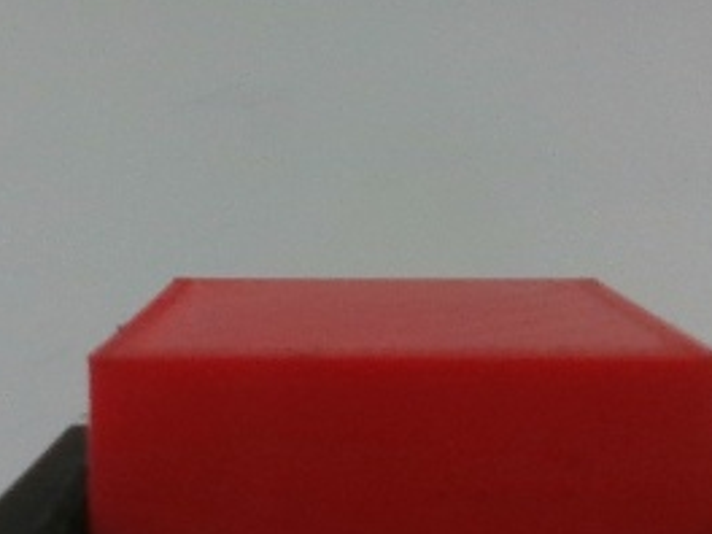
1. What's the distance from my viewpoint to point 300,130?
Depth: 10.1 in.
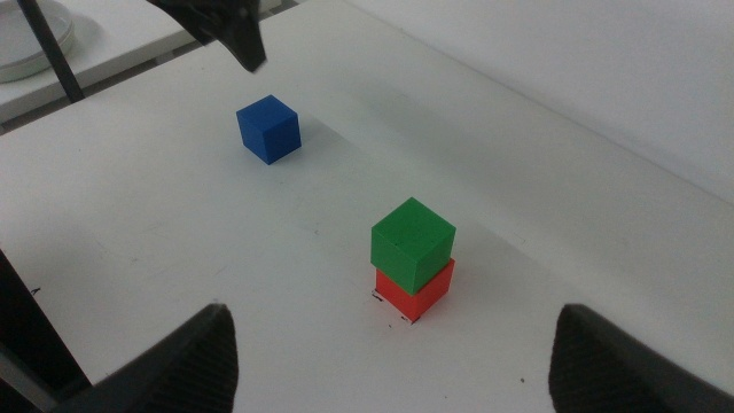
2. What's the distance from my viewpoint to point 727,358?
Depth: 18.2 in.
